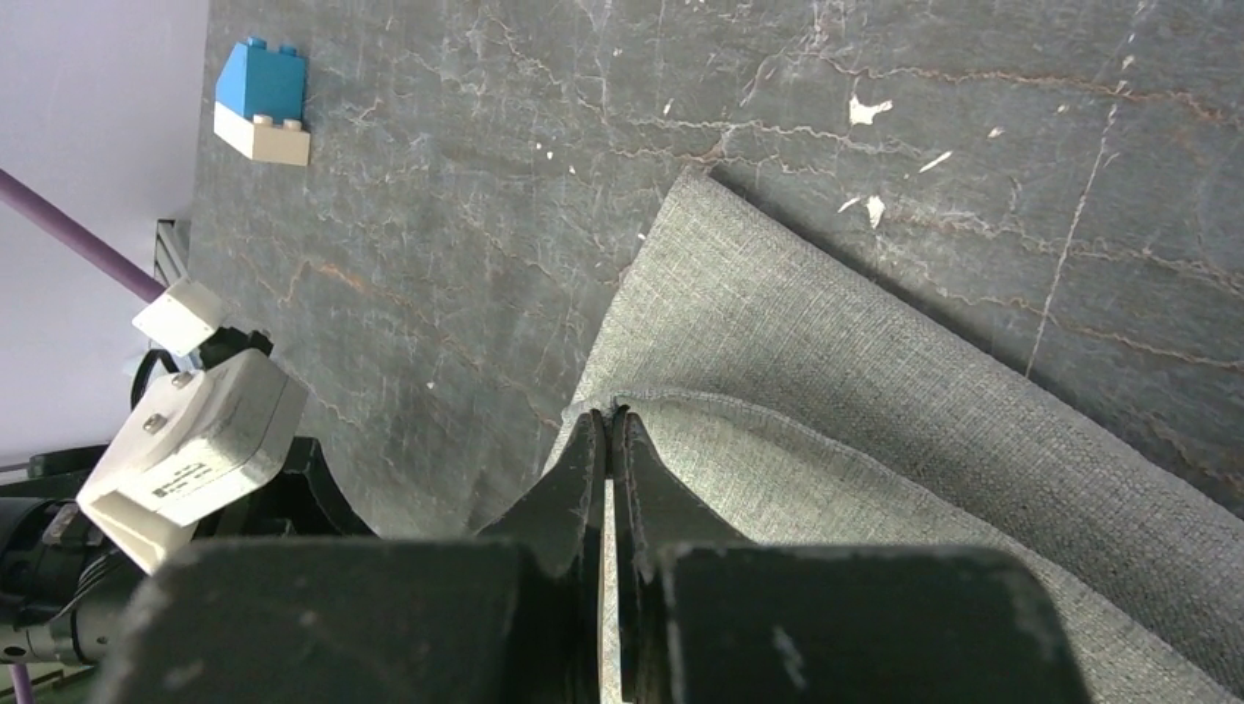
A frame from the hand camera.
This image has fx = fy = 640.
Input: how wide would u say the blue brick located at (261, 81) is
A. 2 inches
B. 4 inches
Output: A
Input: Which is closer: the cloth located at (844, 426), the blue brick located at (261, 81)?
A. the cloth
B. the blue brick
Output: A
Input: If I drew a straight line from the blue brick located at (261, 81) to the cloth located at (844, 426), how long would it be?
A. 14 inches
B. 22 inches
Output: A
